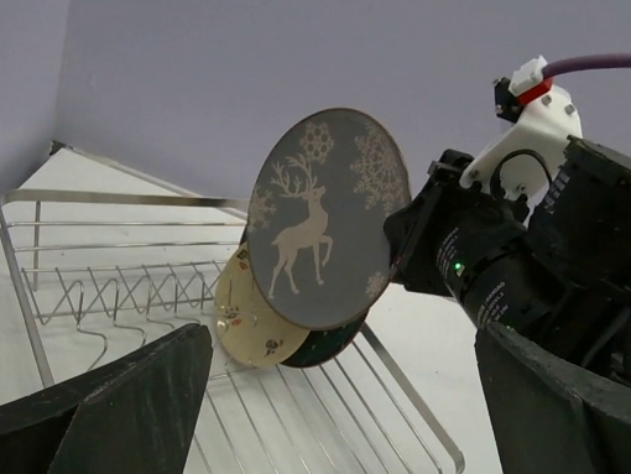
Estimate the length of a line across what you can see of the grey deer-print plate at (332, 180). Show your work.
Real size ~ 20.6 cm
Edge pixels: (297, 323), (354, 110)
Size in the image = sqrt((354 - 297)**2 + (323 - 110)**2) = 220 px
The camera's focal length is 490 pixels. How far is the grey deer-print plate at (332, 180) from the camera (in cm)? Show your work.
Depth = focal length * real size / size in the image = 490 * 20.6 / 220 = 45.9 cm
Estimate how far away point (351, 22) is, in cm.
62.7
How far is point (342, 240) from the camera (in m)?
0.451
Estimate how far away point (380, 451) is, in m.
0.556
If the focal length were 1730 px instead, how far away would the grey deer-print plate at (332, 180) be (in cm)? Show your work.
Depth = focal length * real size / size in the image = 1730 * 20.6 / 220 = 162.0 cm
